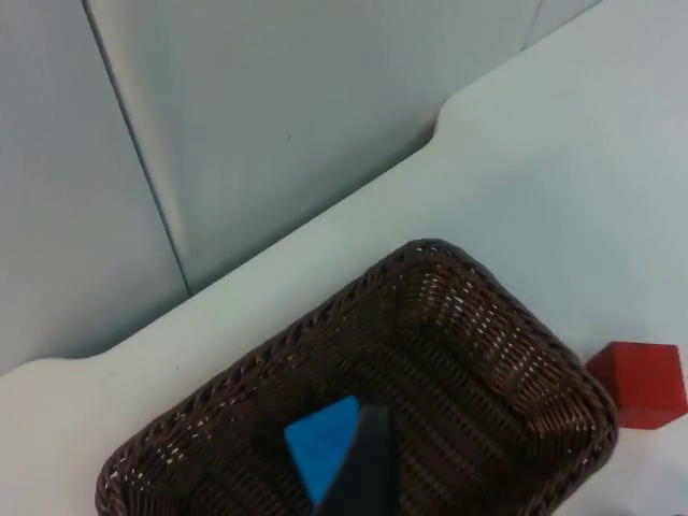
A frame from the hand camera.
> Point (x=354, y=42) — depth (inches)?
18.1 inches
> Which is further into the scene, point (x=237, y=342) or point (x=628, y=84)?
Point (x=628, y=84)
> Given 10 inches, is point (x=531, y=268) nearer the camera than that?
No
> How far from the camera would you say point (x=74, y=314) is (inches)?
19.0 inches
